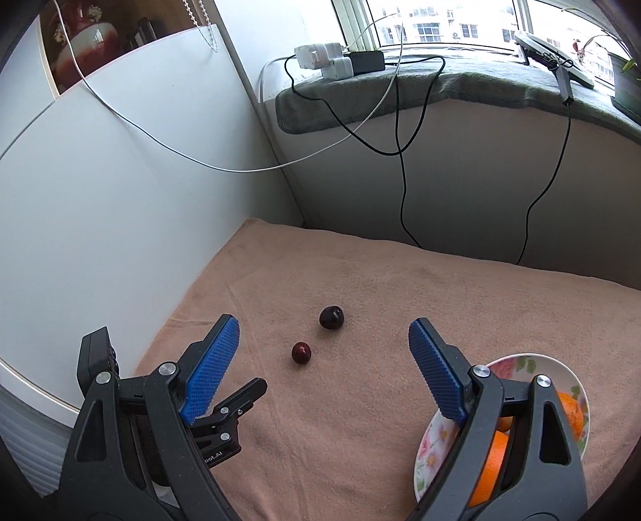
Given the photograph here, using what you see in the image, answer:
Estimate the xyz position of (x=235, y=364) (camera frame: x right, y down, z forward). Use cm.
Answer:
(-10.4, 13.4, 26.2)

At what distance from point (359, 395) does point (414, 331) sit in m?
0.146

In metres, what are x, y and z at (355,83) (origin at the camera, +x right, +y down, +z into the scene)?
(0.054, -0.270, 0.323)

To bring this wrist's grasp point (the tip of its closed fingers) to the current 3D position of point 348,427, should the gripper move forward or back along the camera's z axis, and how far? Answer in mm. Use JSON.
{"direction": "forward", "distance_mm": 58}

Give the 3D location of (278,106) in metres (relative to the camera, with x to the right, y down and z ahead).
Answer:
(-0.084, -0.281, 0.409)

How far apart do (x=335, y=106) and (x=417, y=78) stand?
14.7 cm

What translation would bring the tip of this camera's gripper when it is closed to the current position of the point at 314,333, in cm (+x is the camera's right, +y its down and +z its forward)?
(-0.9, 5.4, 14.0)

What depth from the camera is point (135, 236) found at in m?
0.278

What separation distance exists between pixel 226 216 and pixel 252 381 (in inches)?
12.97

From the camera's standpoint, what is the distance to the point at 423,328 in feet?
0.320

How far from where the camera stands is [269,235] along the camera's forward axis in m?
0.415

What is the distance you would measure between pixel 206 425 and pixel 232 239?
0.352 m

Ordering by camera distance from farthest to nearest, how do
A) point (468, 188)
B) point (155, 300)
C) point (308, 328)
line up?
point (468, 188) → point (155, 300) → point (308, 328)

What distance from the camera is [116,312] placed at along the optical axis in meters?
0.258

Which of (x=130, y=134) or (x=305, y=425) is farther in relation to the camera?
(x=130, y=134)

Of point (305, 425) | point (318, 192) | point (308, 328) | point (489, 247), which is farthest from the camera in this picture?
point (318, 192)

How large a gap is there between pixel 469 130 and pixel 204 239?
462 mm

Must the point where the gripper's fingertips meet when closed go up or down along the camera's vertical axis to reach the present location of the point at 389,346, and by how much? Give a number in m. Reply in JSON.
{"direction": "down", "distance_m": 0.059}

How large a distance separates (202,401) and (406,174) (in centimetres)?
41.8

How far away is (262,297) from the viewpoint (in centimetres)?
32.6

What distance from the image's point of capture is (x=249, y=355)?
0.268 meters

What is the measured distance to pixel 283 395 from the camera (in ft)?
0.738

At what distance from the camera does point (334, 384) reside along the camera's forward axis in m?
0.222

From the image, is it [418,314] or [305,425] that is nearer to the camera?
[305,425]

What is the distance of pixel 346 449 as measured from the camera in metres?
0.170

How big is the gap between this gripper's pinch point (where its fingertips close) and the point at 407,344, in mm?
144
